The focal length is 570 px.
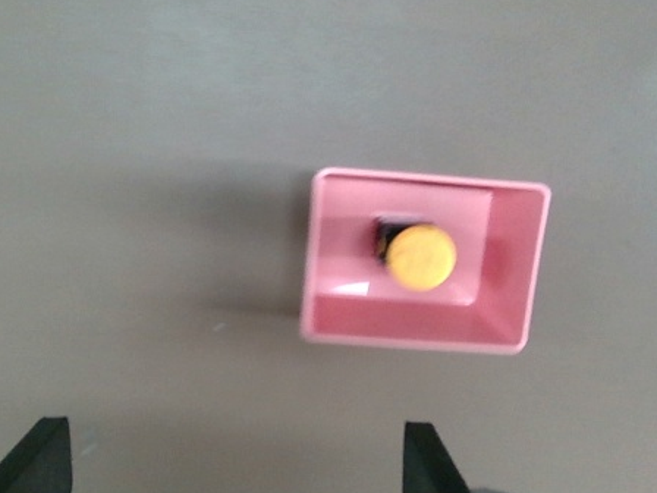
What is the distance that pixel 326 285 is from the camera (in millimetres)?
426

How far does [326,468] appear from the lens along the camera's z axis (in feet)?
1.51

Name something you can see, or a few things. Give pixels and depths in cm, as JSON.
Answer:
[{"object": "button", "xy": [420, 257], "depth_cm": 34.8}, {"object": "box", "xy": [511, 276], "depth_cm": 39.7}]

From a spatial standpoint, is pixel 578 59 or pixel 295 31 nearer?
pixel 295 31

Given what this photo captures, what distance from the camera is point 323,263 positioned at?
0.42m

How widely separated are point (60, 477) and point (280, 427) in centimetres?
32.0

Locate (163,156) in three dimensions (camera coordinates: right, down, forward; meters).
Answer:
(-0.118, -0.064, 0.395)

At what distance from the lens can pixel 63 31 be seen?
36.9 cm

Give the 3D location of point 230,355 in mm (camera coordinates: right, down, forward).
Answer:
(-75, 83, 432)

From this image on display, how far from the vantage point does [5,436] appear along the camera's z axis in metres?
0.43

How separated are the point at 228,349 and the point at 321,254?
0.10 metres

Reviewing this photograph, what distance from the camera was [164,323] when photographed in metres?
0.42

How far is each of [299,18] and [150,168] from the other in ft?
0.48

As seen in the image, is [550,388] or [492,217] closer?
[492,217]

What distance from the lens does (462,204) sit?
1.392 ft

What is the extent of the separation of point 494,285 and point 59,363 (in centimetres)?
32.9

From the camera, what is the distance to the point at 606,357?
0.47m

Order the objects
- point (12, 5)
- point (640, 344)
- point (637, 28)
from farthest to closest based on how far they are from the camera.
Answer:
point (640, 344) > point (637, 28) > point (12, 5)
